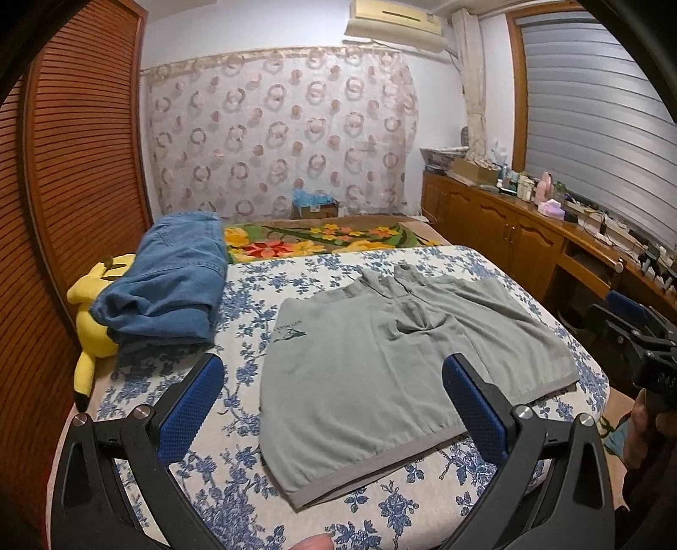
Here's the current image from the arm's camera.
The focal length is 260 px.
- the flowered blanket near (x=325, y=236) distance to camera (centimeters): 126.8
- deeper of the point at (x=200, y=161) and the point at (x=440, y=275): point at (x=200, y=161)
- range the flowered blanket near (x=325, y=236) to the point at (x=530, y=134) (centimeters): 175.0
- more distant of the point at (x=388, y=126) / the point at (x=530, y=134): point at (x=388, y=126)
